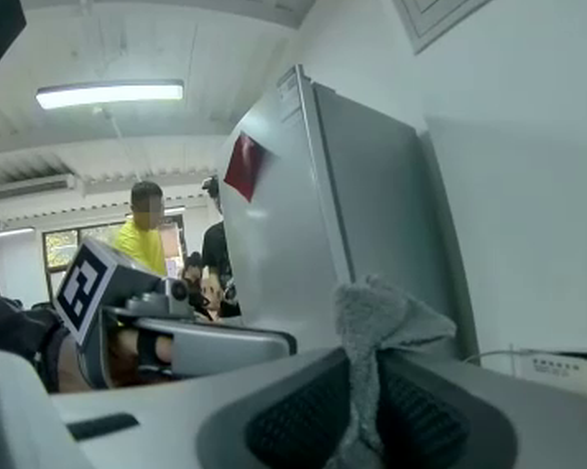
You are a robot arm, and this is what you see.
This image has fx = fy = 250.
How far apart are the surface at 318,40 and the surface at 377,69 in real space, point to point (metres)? Approx. 0.638 metres.
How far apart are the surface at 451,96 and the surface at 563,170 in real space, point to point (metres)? Approx. 0.305 metres.
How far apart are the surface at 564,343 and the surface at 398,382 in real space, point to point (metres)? Approx. 0.559 metres.
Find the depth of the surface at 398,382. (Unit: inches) Approx. 3.1 inches.
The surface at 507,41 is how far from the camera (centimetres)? Approx. 29.4 centimetres.
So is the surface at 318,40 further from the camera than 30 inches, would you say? Yes.
